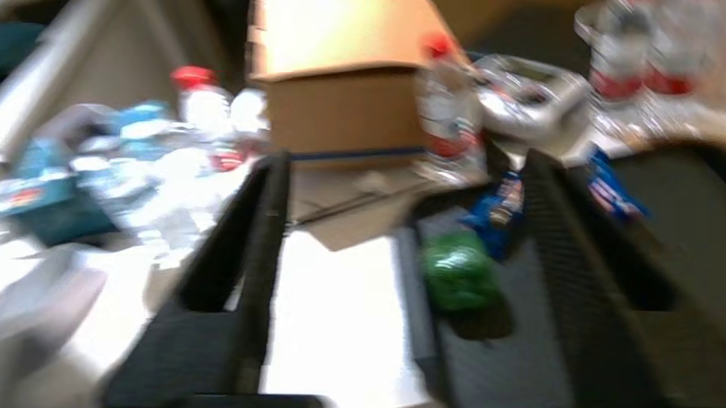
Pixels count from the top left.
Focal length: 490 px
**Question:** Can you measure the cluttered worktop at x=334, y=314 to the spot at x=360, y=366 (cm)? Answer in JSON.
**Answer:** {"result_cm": 7.5}

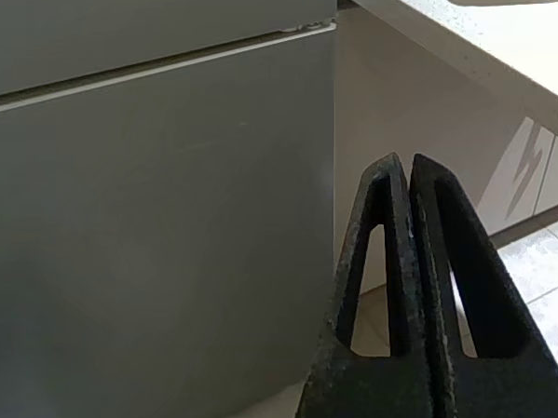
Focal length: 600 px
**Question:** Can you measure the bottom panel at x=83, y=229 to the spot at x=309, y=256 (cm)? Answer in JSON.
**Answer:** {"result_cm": 39.3}

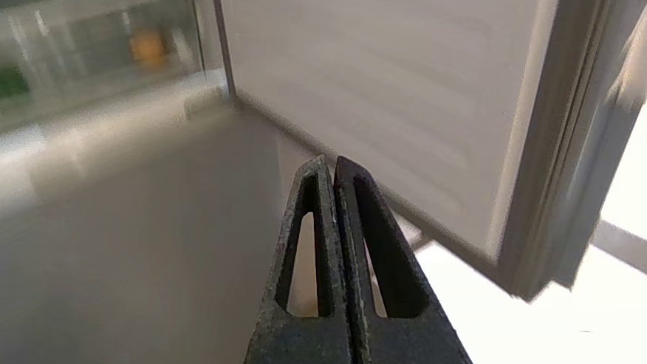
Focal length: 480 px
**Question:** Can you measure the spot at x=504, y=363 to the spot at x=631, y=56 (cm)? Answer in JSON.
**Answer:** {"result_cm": 116.6}

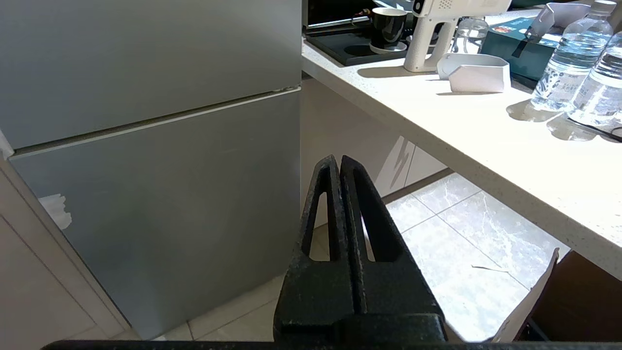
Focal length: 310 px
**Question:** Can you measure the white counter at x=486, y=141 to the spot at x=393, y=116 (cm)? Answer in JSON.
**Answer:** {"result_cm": 17.1}

